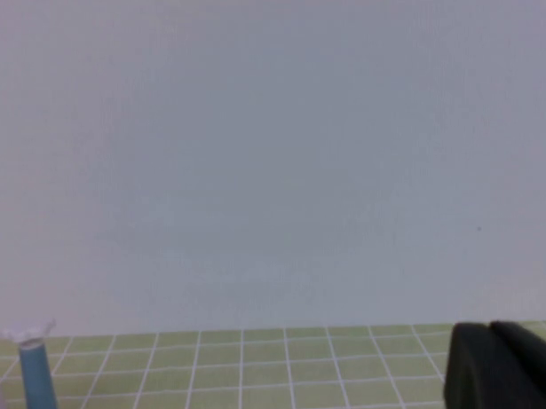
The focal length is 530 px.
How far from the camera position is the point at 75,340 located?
0.615 meters

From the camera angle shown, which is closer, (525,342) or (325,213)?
(525,342)

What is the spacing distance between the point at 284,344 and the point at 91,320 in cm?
22.3

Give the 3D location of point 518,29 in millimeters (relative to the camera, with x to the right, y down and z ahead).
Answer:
(239, -170, 529)

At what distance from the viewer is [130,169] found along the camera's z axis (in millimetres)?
561

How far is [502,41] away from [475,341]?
0.502 m

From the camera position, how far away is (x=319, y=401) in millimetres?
495

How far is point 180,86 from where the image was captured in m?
0.536

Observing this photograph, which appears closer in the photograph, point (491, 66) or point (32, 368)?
point (32, 368)

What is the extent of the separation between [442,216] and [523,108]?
0.136 meters

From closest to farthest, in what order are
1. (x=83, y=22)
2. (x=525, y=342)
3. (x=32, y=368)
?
(x=525, y=342)
(x=32, y=368)
(x=83, y=22)

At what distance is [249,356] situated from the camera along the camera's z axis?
56.9cm

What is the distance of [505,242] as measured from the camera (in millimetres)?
597

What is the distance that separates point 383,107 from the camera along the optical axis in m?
0.548

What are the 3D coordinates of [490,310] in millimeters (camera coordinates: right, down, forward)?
(250, 122, 622)

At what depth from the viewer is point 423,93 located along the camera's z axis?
54.5 cm

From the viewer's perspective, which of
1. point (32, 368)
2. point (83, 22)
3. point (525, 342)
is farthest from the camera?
point (83, 22)

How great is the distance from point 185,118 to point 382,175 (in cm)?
21.4

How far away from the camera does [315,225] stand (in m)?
0.585

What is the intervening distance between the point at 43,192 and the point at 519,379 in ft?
1.824

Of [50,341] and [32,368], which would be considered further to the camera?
[50,341]

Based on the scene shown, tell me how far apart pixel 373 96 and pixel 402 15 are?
0.260ft

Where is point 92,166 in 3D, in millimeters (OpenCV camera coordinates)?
(-187, -40, 559)
